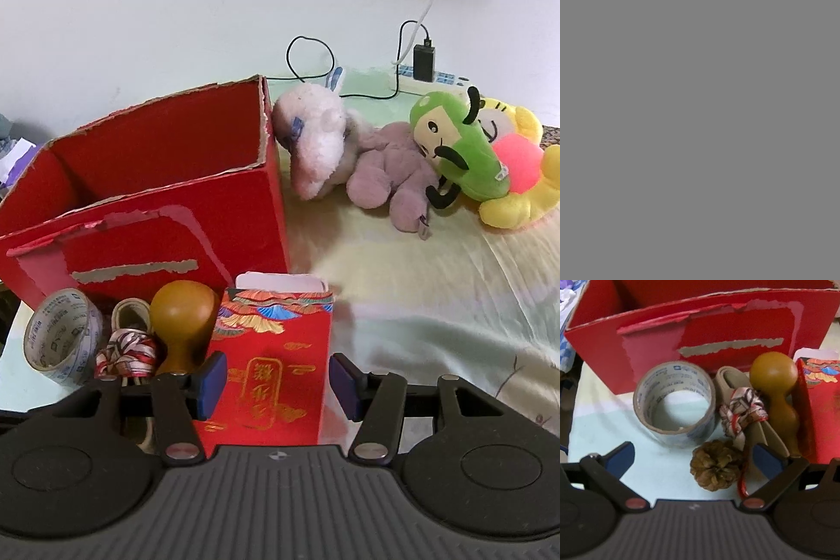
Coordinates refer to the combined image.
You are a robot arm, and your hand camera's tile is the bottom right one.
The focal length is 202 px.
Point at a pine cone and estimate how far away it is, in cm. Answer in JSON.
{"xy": [716, 464], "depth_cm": 18.8}
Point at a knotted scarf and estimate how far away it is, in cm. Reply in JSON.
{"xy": [743, 410], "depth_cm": 20.0}
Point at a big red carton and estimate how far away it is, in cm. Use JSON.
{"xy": [705, 324], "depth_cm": 18.2}
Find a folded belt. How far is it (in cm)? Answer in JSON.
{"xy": [739, 389], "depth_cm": 21.1}
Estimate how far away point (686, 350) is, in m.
0.211
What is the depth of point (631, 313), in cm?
15.9
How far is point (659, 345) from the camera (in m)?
0.200
